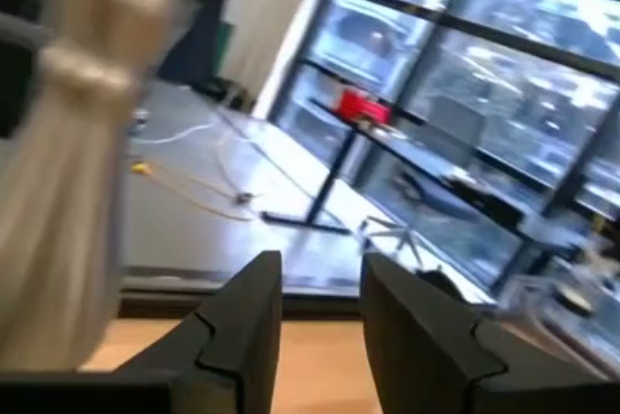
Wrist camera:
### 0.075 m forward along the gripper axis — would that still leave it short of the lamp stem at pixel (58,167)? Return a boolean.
False

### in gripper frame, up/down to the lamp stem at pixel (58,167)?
0.007 m up.

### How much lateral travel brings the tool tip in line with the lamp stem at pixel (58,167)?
0.077 m to the left.

